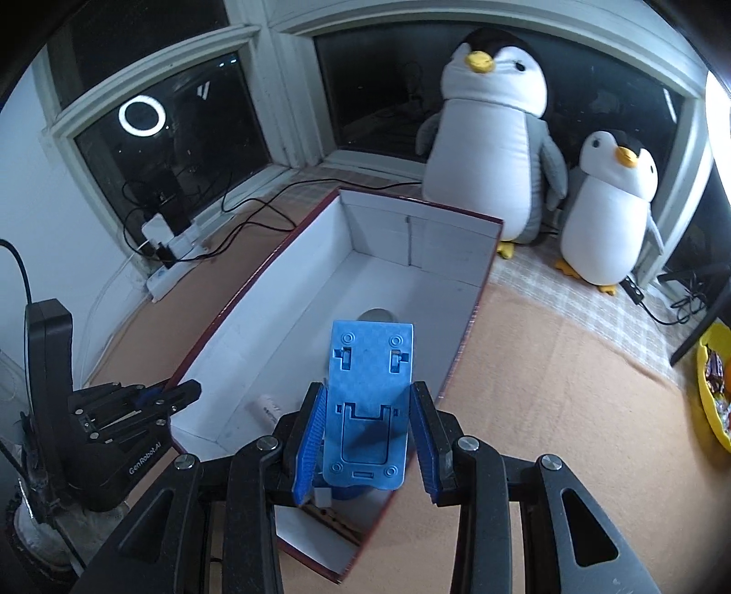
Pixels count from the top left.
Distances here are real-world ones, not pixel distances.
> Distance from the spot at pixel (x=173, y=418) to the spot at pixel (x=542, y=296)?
Approx. 43 cm
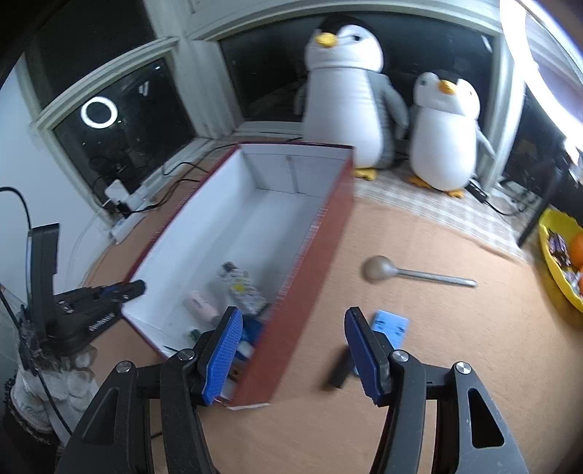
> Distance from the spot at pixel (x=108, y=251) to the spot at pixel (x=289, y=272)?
Approx. 47 cm
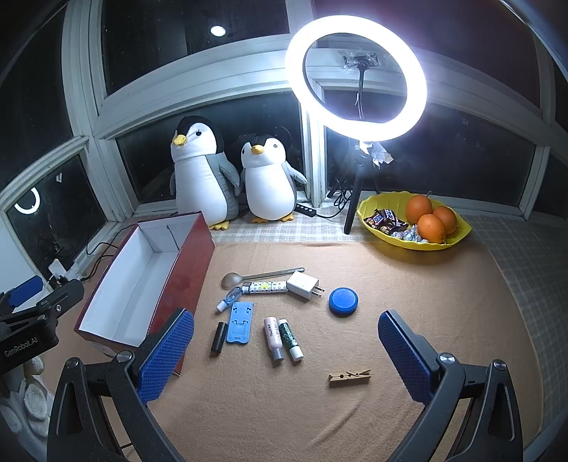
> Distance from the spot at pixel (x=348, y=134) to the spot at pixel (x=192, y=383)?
Approx. 54 cm
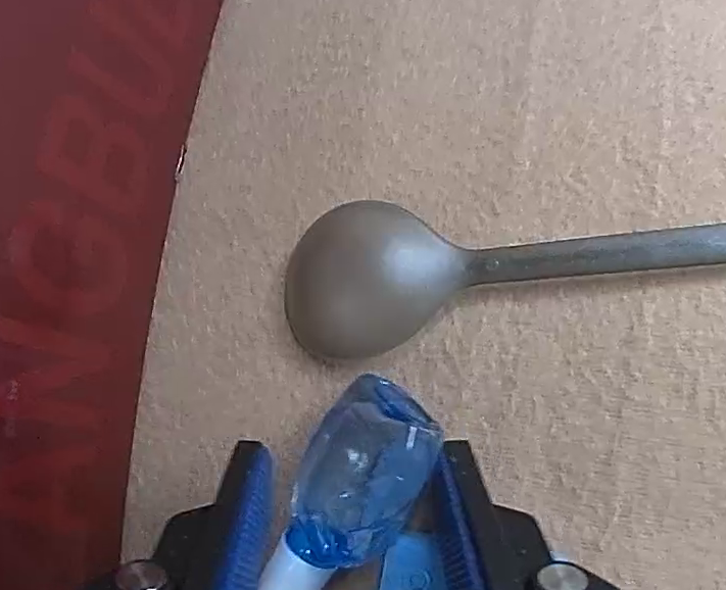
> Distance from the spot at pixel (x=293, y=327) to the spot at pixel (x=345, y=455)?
Approx. 4 cm
